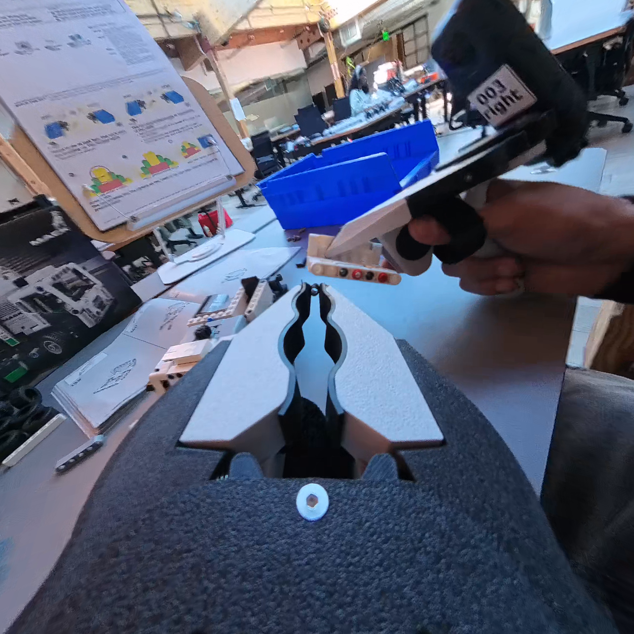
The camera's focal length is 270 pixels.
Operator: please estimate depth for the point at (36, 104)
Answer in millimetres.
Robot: approx. 435 millimetres
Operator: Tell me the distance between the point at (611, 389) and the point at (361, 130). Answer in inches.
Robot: approx. 140.6 inches
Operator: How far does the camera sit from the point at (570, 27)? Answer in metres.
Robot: approx. 2.456 metres
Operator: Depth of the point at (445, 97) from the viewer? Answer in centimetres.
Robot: approx. 413.8 centimetres
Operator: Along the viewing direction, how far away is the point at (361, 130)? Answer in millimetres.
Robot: approx. 3072 millimetres
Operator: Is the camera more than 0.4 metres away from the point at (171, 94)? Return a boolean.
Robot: true
